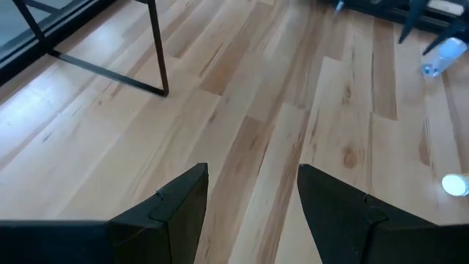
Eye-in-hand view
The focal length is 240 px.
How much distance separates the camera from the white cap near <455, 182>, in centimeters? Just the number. 31.1
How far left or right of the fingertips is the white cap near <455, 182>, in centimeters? 27.9 right
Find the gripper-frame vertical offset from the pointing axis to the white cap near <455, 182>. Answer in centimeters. 11.2 down
